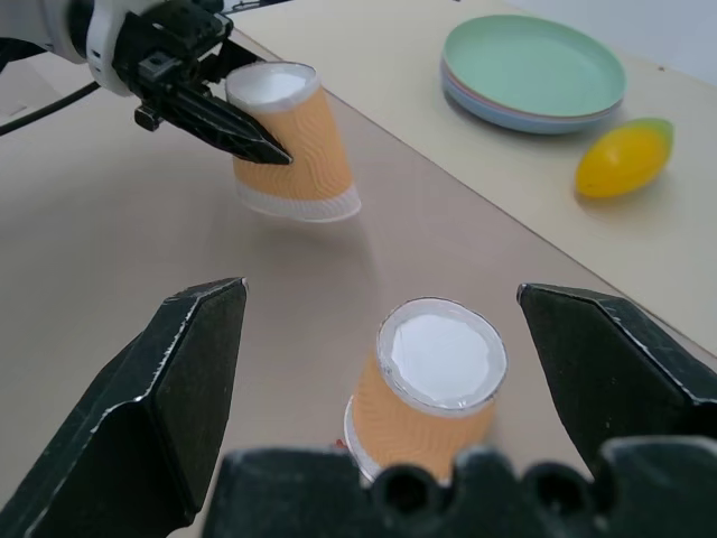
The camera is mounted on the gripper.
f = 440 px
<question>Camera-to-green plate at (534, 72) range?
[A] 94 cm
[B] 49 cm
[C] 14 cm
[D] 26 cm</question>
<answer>B</answer>
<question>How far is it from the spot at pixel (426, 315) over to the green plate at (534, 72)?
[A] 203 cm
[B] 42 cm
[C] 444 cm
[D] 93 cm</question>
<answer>B</answer>
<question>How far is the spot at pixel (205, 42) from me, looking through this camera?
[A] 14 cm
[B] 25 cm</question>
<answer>B</answer>
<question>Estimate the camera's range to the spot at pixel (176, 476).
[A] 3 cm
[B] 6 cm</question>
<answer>B</answer>
